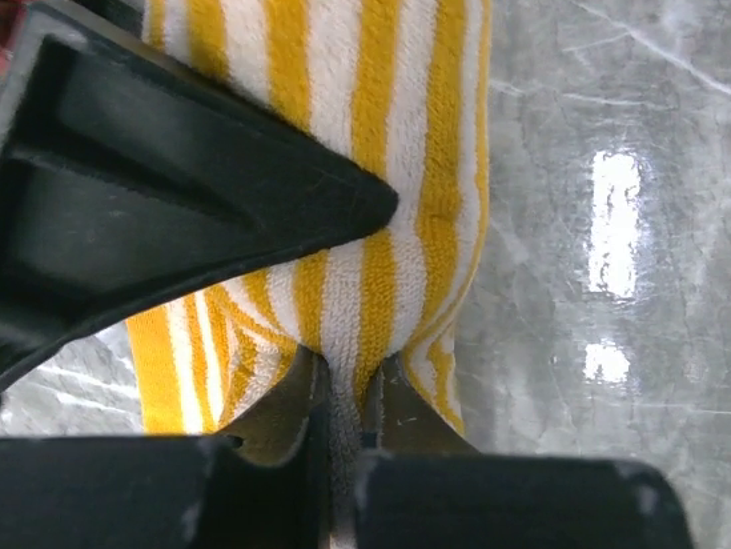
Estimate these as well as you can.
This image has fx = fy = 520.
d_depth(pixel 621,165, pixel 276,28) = 50 mm
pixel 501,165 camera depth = 167 mm
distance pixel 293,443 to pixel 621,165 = 136 mm
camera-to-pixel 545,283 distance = 174 mm
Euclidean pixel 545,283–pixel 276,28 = 116 mm
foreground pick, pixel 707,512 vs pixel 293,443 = Pixel 293,443
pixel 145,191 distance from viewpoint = 106 mm
